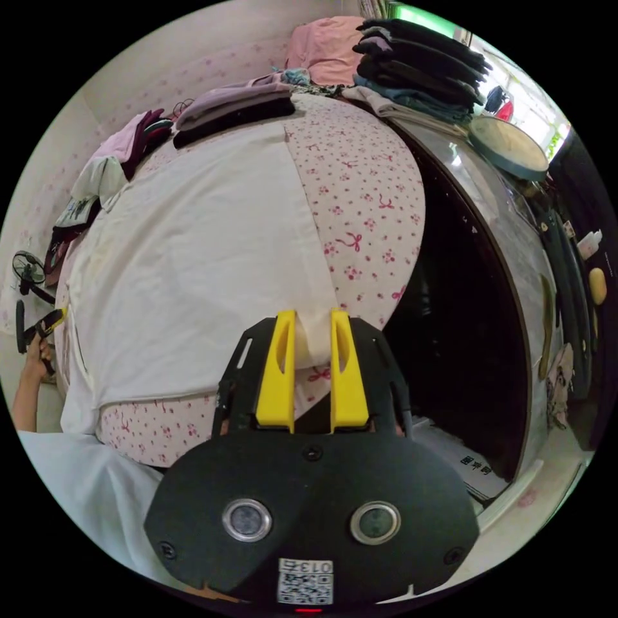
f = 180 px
Is point 252,444 farther from the camera than point 159,351, or is it the other way around?
(A) point 159,351
(B) point 252,444
A
Estimate the camera's range to point 294,472.
(A) 0.085 meters
(B) 0.039 meters
(C) 0.185 meters
B
Which is at less depth: point 209,263 or point 268,420?
(A) point 209,263
(B) point 268,420
B
Camera-to-point 362,204 range?
(A) 0.070 meters
(B) 0.039 meters
(C) 0.229 meters
(D) 0.127 meters
C
Length of the straight line joining point 208,344 and point 252,444?
(A) 0.090 meters
(B) 0.173 meters
B
